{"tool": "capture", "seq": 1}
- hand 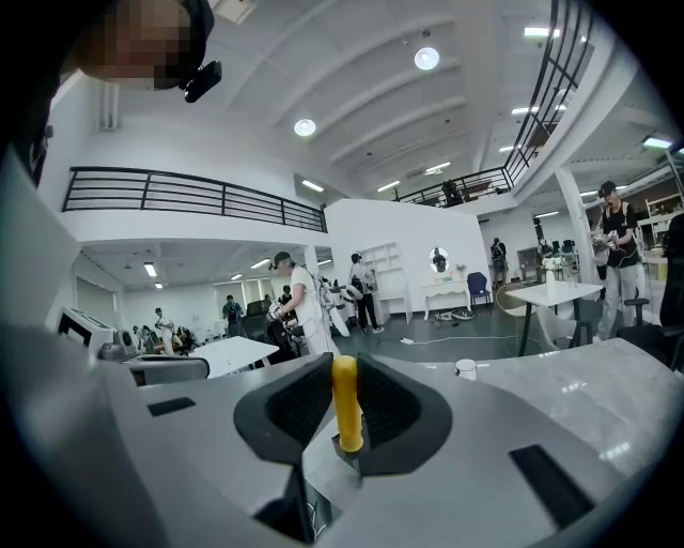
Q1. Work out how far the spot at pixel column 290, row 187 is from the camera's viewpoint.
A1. 4.19 metres

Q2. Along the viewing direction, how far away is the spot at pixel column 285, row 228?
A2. 3.65 metres

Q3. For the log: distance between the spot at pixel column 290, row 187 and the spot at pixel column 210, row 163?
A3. 2.19 metres

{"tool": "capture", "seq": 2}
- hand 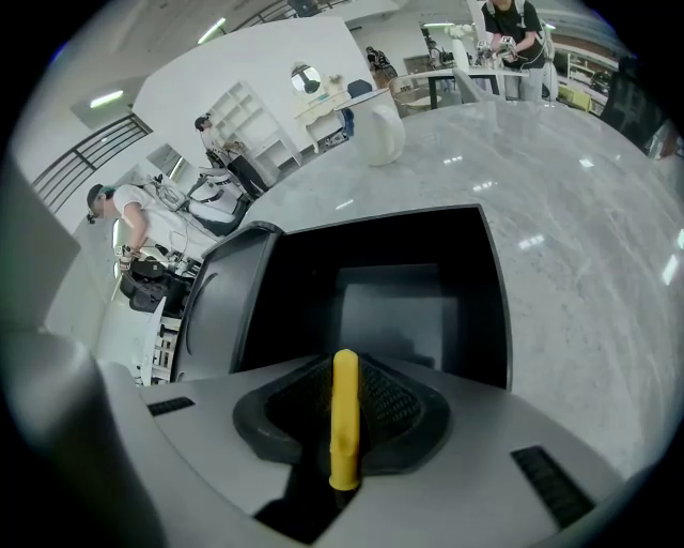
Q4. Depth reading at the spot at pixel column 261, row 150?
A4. 2.27 metres

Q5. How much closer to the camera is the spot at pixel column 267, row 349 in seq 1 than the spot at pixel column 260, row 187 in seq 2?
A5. 1.26 metres

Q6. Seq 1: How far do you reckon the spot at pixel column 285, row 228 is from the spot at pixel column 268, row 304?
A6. 2.32 metres

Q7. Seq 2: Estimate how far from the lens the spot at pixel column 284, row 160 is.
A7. 2.96 metres

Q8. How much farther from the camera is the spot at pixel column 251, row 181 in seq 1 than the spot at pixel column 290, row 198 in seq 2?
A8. 2.98 metres

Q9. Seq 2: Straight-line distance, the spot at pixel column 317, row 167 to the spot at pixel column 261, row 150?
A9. 3.18 metres

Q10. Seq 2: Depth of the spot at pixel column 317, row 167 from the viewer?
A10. 0.28 metres

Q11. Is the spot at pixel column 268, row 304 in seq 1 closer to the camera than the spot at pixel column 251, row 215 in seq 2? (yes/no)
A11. no

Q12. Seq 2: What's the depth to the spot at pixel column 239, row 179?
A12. 2.23 metres

